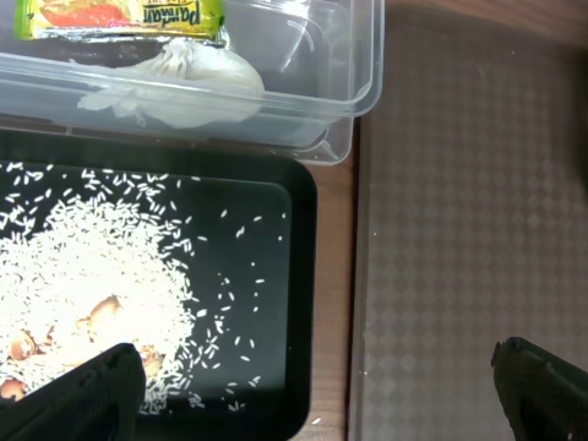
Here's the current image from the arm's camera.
- the green-and-yellow printed wrapper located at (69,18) forward distance from tips along the gripper's axis: 228 mm
- the black tray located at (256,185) forward distance from tips along the gripper's axis: 215 mm
- finger alignment to the green-and-yellow printed wrapper: left: 166 mm; up: 78 mm
- the black tray lateral position vs fingertips: left: 45 mm
